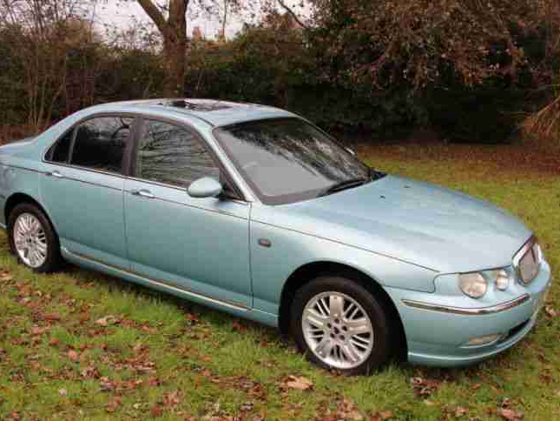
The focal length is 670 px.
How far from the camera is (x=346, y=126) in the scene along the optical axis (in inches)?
635

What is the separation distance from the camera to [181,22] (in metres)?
13.7

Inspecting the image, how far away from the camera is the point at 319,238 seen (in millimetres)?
4289

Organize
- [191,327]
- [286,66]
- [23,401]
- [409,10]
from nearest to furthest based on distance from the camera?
[23,401]
[191,327]
[409,10]
[286,66]

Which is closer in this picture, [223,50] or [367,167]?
[367,167]

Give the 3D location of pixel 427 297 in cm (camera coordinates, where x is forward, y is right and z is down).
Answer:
(399, 88, 52)

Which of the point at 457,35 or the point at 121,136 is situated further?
the point at 457,35

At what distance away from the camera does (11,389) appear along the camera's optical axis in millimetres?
4159

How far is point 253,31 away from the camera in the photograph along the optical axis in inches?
617

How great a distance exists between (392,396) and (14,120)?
1267cm

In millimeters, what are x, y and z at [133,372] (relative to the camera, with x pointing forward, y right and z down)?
(4443, -982, 1084)

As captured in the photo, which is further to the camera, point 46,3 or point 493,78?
point 493,78

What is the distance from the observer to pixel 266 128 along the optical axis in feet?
17.6

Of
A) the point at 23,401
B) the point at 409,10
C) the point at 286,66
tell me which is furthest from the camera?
the point at 286,66

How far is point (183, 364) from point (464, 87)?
1267cm

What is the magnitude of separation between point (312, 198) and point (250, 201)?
460 mm

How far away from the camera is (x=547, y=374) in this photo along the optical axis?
4594mm

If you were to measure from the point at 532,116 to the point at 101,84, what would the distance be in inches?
364

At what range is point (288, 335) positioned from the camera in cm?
505

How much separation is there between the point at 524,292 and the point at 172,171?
266cm

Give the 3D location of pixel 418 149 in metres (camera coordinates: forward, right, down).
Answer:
(16.08, 3.32, -1.47)

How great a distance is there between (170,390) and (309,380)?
897 millimetres

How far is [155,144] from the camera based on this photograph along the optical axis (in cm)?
527
